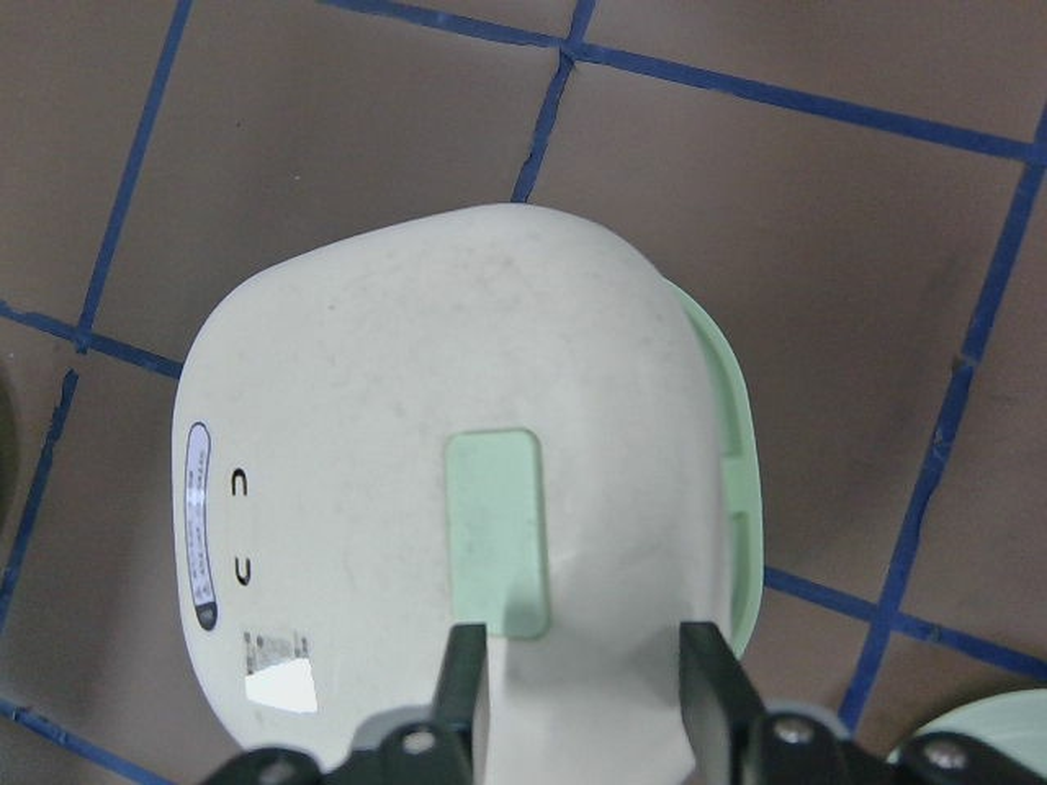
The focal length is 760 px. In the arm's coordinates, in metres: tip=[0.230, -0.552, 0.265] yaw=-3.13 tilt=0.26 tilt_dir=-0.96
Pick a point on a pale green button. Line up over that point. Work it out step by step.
Pale green button: pixel (496, 515)
Where the gripper would land: (586, 654)
Offset right in the picture: about -0.020 m
Offset up in the picture: about 0.031 m
Picture right, in the arm's axes = (cos(yaw), sin(yaw)) = (cos(-3.13), sin(-3.13)) = (-1.000, -0.012)
Picture up, in the arm's axes = (-sin(yaw), cos(yaw)) = (0.012, -1.000)
Move = offset right * picture right + offset up * picture up = -0.020 * (-1.000, -0.012) + 0.031 * (0.012, -1.000) = (0.020, -0.031) m
New position = tip + move = (0.230, -0.552) + (0.020, -0.031) = (0.250, -0.583) m
Length of the move = sqrt(0.020^2 + (-0.031)^2) = 0.037 m
Lined up to begin with (within 0.02 m)? 0.037 >= 0.02, so no
